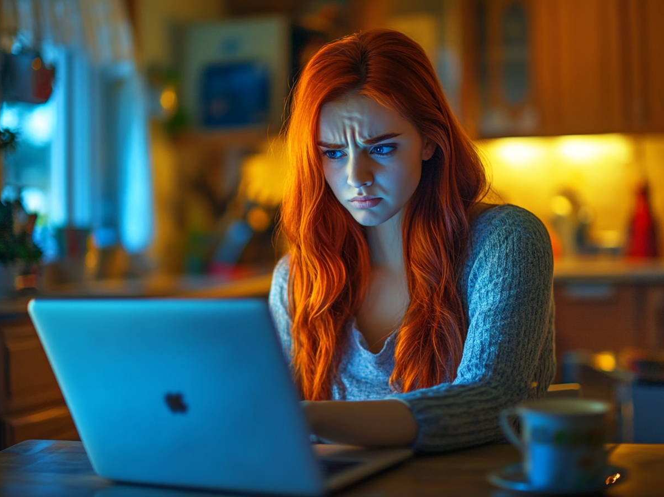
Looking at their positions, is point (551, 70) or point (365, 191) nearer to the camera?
point (365, 191)

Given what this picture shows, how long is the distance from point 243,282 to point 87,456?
6.24 ft

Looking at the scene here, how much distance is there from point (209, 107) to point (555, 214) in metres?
1.86

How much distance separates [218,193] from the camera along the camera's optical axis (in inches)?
147

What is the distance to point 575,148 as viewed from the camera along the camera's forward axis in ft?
12.5

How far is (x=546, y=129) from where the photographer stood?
3.64m

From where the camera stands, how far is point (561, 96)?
3.61 m

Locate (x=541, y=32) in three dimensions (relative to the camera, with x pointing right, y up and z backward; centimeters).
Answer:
(105, 109, -361)

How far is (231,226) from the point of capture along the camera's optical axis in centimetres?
347

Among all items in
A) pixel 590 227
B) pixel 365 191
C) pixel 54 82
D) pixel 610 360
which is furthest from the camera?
pixel 590 227

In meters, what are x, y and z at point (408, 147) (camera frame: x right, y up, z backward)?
(0.12, 0.16, -1.17)

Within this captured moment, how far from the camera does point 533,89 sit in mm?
3662

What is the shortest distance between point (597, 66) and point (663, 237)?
3.14ft

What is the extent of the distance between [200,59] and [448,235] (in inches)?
105

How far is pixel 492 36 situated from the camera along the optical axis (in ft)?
12.2

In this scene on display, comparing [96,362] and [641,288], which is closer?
[96,362]

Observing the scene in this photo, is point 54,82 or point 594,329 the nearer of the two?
point 54,82

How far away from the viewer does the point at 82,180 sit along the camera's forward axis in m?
2.96

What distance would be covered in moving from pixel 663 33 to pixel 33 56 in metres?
2.88

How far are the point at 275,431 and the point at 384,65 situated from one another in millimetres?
707

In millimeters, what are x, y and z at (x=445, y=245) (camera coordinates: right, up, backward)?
(191, 5, -1203)

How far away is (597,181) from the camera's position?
12.5ft

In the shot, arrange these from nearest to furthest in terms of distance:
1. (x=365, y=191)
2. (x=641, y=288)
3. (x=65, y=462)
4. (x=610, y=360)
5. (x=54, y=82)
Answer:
(x=65, y=462) < (x=365, y=191) < (x=54, y=82) < (x=610, y=360) < (x=641, y=288)
